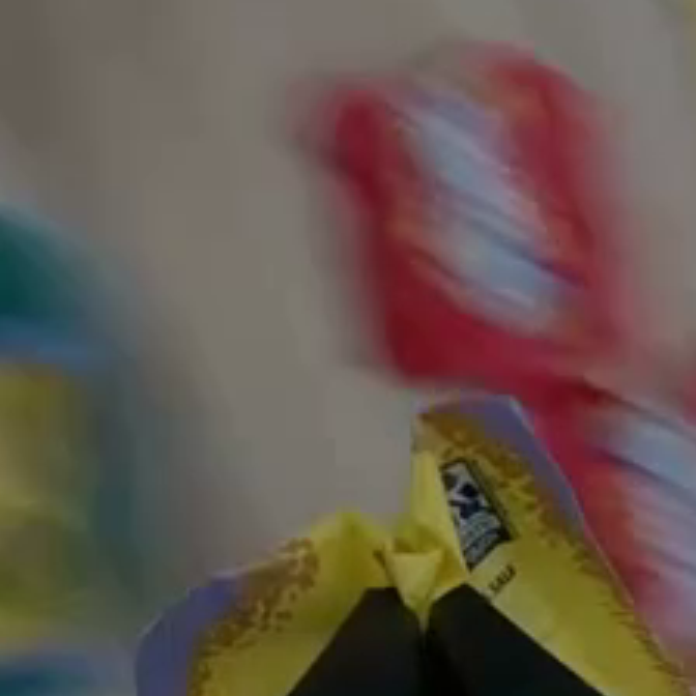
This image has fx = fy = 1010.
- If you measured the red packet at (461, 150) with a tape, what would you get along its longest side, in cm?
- 8.8 centimetres
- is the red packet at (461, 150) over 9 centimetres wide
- no
